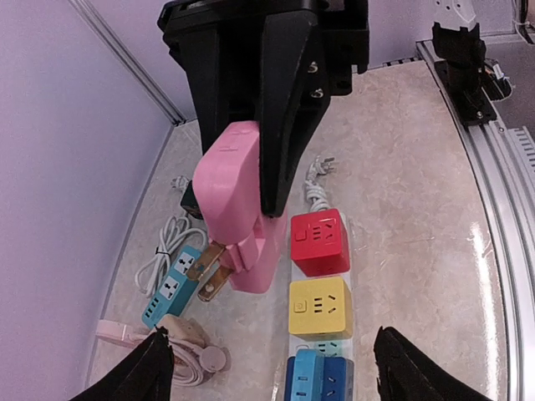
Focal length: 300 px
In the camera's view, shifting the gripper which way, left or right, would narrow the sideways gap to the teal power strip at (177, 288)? left
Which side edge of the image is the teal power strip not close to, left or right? right
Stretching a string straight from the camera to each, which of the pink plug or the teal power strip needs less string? the pink plug
